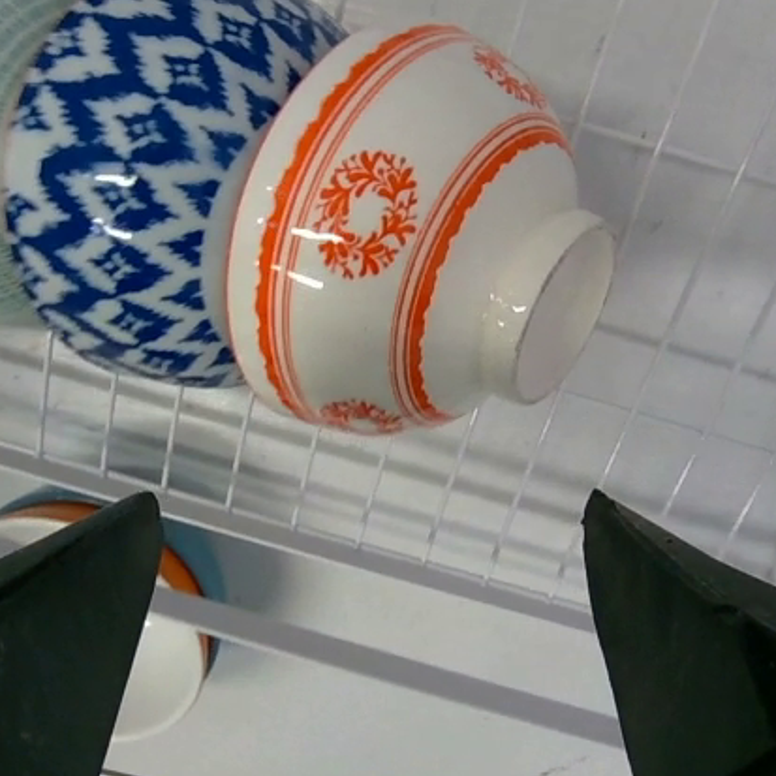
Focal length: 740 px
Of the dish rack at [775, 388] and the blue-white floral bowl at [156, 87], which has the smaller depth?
the blue-white floral bowl
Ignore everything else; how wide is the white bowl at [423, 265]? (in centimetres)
approximately 8.1 centimetres
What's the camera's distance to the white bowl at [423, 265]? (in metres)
approximately 0.158 metres
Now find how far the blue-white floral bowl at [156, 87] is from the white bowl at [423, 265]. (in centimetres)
approximately 6.7 centimetres
